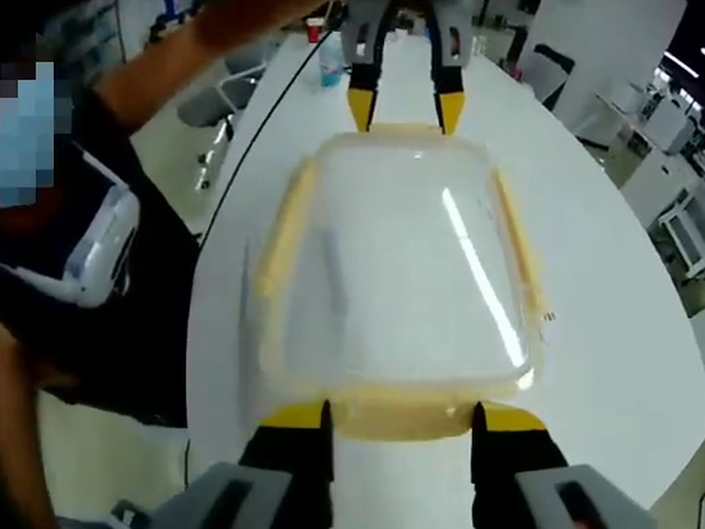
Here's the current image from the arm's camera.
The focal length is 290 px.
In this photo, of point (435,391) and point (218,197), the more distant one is point (218,197).
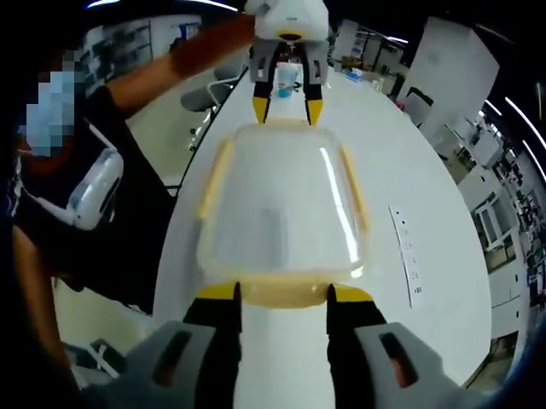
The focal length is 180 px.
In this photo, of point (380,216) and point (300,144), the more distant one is point (380,216).
